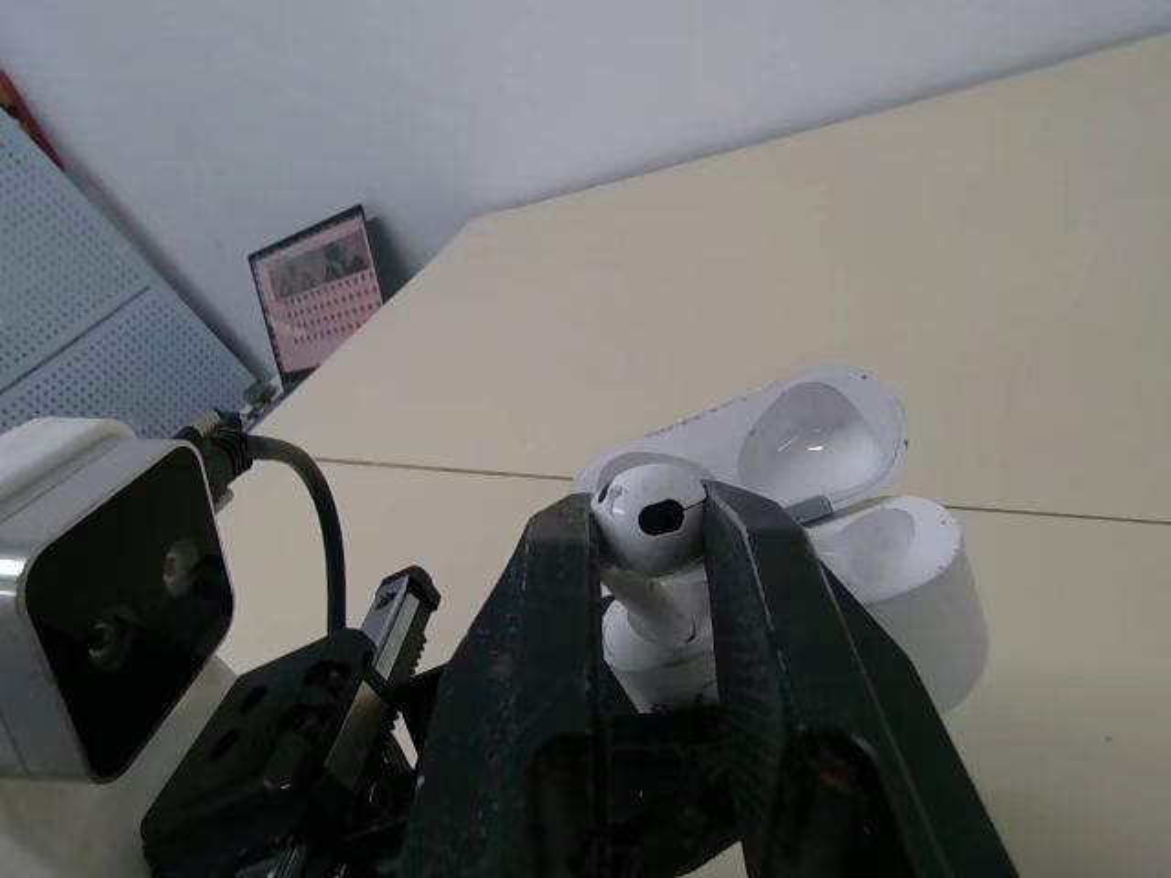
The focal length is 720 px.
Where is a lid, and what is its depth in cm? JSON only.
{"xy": [818, 434], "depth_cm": 11.5}
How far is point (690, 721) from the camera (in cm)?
10.8
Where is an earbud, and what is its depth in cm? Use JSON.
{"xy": [648, 513], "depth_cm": 9.5}
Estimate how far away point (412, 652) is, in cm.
15.9
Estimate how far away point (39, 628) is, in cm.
8.7
